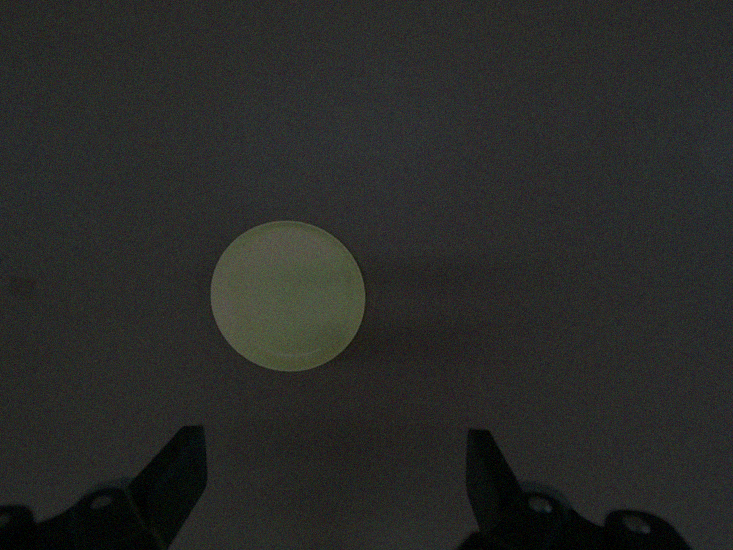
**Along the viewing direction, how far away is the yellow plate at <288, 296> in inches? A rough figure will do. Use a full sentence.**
From the viewpoint of this photo, the yellow plate at <288, 296> is 22 inches away.

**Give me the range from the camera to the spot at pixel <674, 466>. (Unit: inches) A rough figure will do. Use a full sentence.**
The camera is separated from the spot at pixel <674, 466> by 23 inches.

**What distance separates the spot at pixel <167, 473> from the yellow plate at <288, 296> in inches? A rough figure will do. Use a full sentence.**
From the spot at pixel <167, 473> to the yellow plate at <288, 296> it is 17 inches.

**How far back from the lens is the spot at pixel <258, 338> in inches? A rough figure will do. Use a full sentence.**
In this image, the depth of the spot at pixel <258, 338> is roughly 22 inches.

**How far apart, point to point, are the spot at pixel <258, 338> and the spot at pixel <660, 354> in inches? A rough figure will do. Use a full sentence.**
Measured point to point, the spot at pixel <258, 338> and the spot at pixel <660, 354> are 20 inches apart.

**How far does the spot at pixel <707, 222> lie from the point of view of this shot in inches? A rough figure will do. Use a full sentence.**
From where the picture was taken, the spot at pixel <707, 222> is about 21 inches away.

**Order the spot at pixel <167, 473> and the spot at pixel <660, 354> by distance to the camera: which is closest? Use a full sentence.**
For the spot at pixel <167, 473> versus the spot at pixel <660, 354>, closer to the camera is the spot at pixel <167, 473>.

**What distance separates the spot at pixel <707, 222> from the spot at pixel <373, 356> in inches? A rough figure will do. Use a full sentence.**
A straight line from the spot at pixel <707, 222> to the spot at pixel <373, 356> would be 18 inches long.

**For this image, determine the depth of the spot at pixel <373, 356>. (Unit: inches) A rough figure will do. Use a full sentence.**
The spot at pixel <373, 356> appears at a camera distance of 22 inches.

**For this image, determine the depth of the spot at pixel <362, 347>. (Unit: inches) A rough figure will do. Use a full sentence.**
The camera sees the spot at pixel <362, 347> at a depth of 22 inches.

